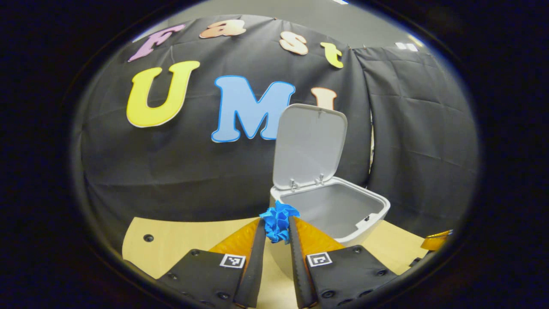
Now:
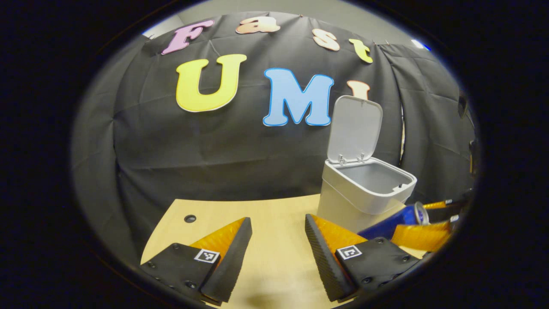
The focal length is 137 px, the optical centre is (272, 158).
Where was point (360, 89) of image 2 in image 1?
[325, 97]
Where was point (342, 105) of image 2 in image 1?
[292, 116]
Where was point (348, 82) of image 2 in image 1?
[312, 89]
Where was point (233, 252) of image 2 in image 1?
on the gripper
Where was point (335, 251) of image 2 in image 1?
on the gripper
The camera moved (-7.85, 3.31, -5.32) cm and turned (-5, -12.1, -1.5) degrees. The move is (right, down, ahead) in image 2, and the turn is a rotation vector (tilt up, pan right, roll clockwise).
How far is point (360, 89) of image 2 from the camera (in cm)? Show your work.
Same point in image 1: (325, 97)
Lens distortion: too large to triangulate
Depth ≈ 52.9 cm
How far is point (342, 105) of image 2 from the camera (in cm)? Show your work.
Same point in image 1: (292, 116)
Lens distortion: too large to triangulate
Depth ≈ 28.3 cm
